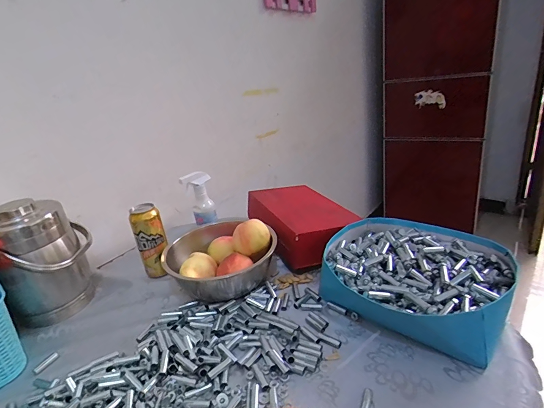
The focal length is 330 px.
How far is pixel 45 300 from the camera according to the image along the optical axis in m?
0.66

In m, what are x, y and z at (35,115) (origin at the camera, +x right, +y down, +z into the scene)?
(-0.524, -0.195, 0.740)

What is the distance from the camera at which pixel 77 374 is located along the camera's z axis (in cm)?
52.5

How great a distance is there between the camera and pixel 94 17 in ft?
2.71

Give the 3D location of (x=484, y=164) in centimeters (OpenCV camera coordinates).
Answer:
(130.6, -24.3, 205.5)

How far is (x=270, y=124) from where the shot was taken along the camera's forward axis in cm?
138.0

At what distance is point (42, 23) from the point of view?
0.71 metres

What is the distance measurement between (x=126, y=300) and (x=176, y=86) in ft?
2.21

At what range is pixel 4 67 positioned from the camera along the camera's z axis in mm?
679

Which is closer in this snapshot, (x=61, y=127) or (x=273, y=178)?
(x=61, y=127)

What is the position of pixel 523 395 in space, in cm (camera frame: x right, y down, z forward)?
(32.7, 25.0, 43.4)

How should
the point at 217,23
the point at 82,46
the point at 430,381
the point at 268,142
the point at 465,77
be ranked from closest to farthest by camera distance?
the point at 430,381
the point at 82,46
the point at 217,23
the point at 268,142
the point at 465,77

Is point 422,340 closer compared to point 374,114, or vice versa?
point 422,340

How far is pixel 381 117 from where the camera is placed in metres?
2.09

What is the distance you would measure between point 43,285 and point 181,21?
828mm

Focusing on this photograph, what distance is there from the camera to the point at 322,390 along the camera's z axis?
1.549 ft

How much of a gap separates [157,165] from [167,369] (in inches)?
26.46

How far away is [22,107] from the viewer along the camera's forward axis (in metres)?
0.72

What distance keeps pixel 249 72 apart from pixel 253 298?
87.5cm

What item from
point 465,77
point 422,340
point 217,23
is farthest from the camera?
point 465,77

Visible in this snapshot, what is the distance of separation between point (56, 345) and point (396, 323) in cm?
59.8

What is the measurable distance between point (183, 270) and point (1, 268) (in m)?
0.33

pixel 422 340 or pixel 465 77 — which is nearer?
pixel 422 340
